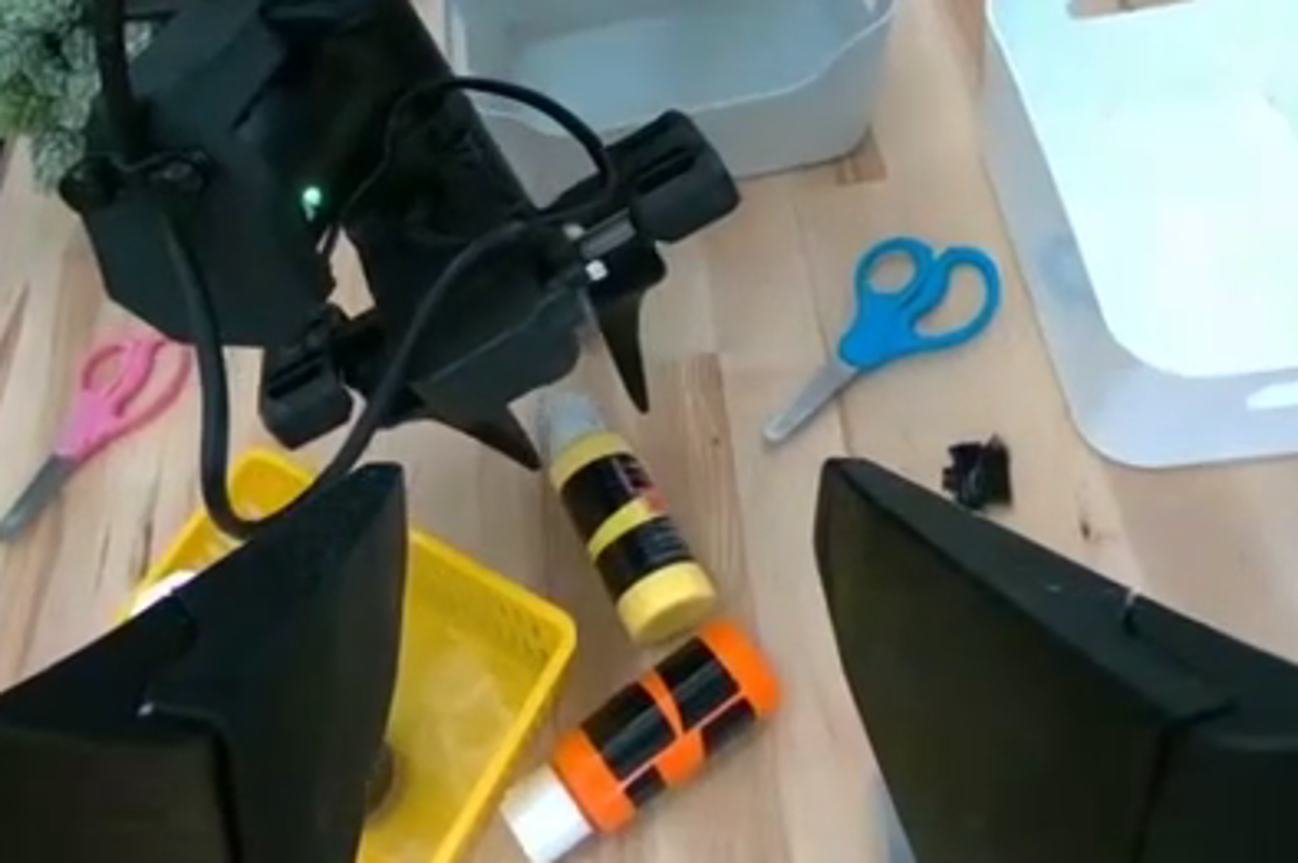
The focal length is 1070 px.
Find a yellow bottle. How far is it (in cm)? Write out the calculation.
Location: (660, 584)
Edge pixels: (580, 532), (656, 492)
Apparent span = √((656 − 580)² + (532 − 492)²) = 86 px
Real span ≈ 3.1 cm
Depth = focal length × real span / apparent span = 1070 × 3.1 / 86 = 38.6 cm
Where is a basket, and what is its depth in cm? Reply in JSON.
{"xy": [482, 634], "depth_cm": 40.2}
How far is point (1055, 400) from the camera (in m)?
0.413
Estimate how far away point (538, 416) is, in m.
0.444
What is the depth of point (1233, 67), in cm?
45.9
